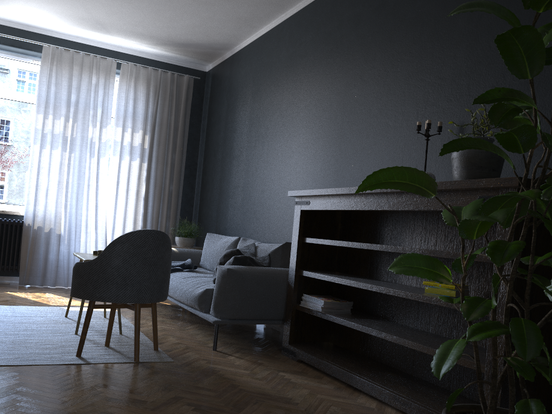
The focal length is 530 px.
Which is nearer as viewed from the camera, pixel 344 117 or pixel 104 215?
pixel 344 117

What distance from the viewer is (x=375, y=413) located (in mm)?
2660

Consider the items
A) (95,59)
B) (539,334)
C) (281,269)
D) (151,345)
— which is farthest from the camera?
(95,59)

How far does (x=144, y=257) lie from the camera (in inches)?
126

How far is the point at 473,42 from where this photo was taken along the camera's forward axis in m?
3.09

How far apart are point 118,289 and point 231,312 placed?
87cm

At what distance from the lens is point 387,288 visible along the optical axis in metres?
2.91

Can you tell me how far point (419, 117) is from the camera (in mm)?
3418

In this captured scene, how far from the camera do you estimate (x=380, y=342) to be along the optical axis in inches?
135

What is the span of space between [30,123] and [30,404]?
488 cm

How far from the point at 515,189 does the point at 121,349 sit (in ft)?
8.39

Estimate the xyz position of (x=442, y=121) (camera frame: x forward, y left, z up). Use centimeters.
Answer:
(323, -100, 51)

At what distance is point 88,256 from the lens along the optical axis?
4122 millimetres

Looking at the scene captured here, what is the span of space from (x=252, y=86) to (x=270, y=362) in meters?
3.28

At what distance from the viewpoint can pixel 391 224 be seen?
348cm

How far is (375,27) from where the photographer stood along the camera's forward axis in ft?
12.9

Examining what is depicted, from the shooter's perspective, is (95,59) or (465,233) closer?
(465,233)

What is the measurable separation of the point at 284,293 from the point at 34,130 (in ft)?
12.8

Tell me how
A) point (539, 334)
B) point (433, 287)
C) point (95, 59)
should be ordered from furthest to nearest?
point (95, 59)
point (433, 287)
point (539, 334)

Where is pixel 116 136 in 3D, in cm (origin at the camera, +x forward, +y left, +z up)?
(649, 194, 85)

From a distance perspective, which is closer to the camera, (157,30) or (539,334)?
(539,334)

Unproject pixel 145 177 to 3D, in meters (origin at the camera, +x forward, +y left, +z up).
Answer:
(6.66, 1.64, 0.37)

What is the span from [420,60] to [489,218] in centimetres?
225
